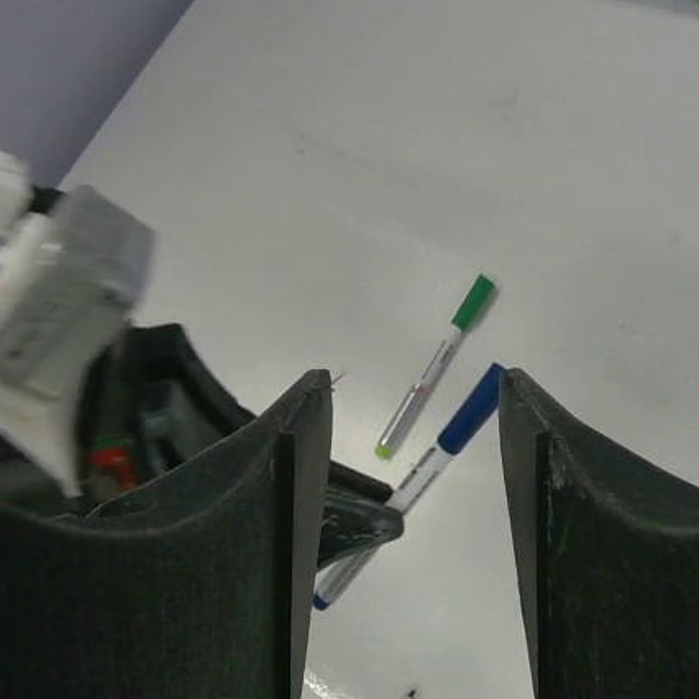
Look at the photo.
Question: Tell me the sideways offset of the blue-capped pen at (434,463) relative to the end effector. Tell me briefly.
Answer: Roughly 0.7 cm right for the blue-capped pen at (434,463).

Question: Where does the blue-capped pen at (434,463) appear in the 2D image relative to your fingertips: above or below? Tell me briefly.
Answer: The blue-capped pen at (434,463) appears below the fingertips in the 2D image.

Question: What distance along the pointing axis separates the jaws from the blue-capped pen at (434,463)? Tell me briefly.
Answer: About 3.3 cm along the axis.

